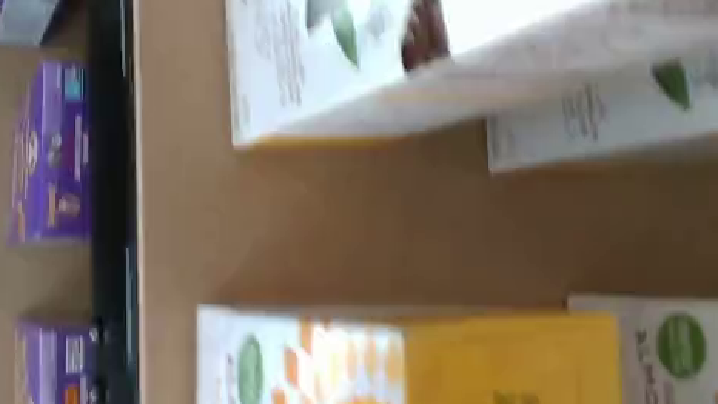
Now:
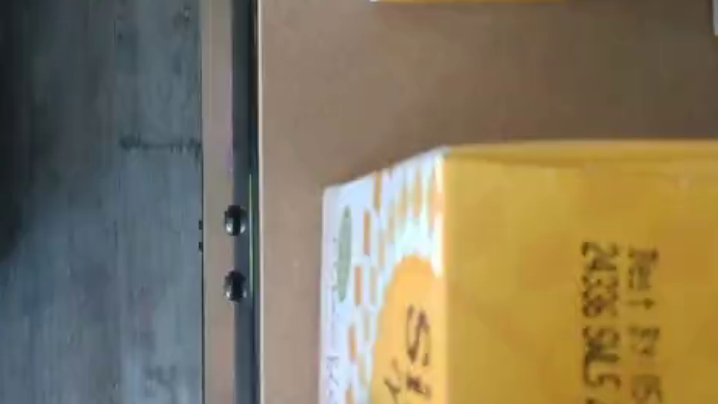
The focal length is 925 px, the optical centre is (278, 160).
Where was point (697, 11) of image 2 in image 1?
[474, 153]
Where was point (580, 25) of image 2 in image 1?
[393, 165]
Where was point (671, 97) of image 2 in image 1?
[458, 220]
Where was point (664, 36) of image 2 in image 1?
[452, 172]
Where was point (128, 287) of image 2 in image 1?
out of view
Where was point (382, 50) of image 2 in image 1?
[247, 186]
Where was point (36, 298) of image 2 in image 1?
out of view
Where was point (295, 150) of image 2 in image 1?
[178, 272]
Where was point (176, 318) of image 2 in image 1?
out of view
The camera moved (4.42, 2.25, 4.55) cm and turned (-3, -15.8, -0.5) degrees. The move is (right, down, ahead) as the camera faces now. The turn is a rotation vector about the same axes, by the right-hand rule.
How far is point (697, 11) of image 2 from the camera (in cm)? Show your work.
Same point in image 1: (474, 153)
Lens distortion: small
With the camera's turn undone = (474, 153) rotated by (3, 15.8, 0.5) degrees = (766, 104)
Parallax in y = 104 - 11 = 93 px
Pixels from centre = 104 - 160 = -56 px
Depth = (focal length * move down - pixels from centre * move ahead) / parallax = (925 * 2.25 - (-56) * 4.55) / 93 = (2081.25 - (-254.8)) / 93 = 2336.05 / 93 = 25.1 cm
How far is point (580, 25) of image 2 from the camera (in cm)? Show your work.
Same point in image 1: (393, 165)
Lens distortion: small
With the camera's turn undone = (393, 165) rotated by (3, 15.8, 0.5) degrees = (669, 117)
Parallax in y = 117 - 25 = 92 px
Pixels from centre = 117 - 160 = -43 px
Depth = (focal length * move down - pixels from centre * move ahead) / parallax = (925 * 2.25 - (-43) * 4.55) / 92 = (2081.25 - (-195.65)) / 92 = 2276.9 / 92 = 24.7 cm
